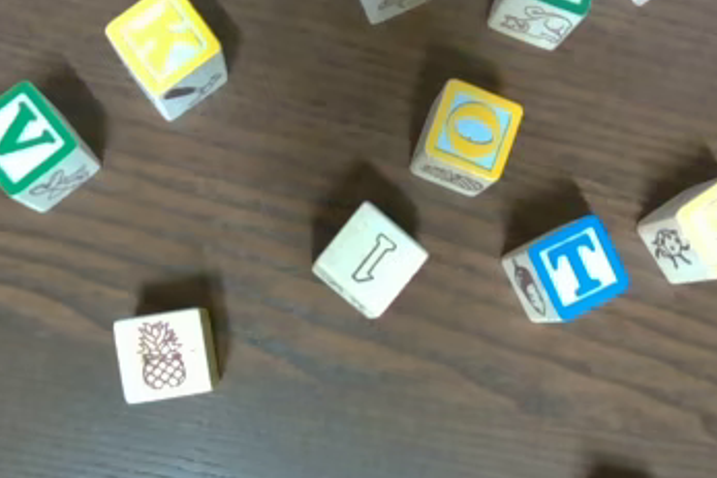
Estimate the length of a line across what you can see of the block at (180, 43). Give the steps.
Physical span ≈ 3.1 cm
Edges: (135, 76), (207, 24)
Apparent span = sqrt((207 - 135)^2 + (76 - 24)^2) = 89 px
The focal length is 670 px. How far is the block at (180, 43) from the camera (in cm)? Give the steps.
Depth = focal length * physical span / apparent span = 670 * 3.1 / 89 = 23.3 cm
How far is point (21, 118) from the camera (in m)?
0.23
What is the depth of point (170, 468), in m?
0.27
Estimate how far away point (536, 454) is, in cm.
27.6
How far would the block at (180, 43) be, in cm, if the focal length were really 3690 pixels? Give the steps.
Depth = focal length * physical span / apparent span = 3690 * 3.1 / 89 = 128.5 cm
